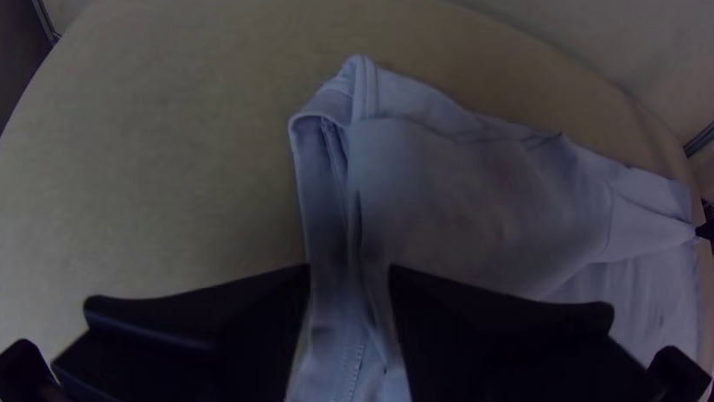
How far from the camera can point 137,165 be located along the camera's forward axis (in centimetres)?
13.3

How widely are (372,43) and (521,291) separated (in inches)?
7.82

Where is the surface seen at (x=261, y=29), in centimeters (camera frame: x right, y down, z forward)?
(-7.2, -13.0, 19.1)

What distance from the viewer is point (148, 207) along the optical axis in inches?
4.97

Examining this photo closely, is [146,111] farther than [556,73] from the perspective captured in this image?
No

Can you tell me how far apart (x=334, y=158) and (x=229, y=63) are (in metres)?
0.109

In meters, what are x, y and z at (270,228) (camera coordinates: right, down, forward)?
(-0.041, 0.013, 0.138)

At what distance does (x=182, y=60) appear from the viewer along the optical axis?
0.167 metres

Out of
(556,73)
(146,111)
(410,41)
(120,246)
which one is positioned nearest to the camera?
(120,246)

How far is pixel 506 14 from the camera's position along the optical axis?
0.937ft

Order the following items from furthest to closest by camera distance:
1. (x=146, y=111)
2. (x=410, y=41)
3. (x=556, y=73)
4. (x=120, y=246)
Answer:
(x=556, y=73)
(x=410, y=41)
(x=146, y=111)
(x=120, y=246)

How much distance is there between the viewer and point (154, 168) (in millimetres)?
135

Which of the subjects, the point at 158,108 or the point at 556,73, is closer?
the point at 158,108

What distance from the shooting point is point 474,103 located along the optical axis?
0.206 m

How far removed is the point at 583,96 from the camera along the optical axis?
0.279 m

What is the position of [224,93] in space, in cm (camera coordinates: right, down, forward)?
(-8.1, -6.6, 16.2)

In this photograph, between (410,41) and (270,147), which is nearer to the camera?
(270,147)

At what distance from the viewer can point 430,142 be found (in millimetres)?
149

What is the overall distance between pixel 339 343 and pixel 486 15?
0.377 metres

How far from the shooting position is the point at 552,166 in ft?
0.563

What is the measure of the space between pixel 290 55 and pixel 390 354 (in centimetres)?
19.0

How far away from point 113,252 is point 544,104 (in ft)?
1.143

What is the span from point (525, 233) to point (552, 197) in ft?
0.128
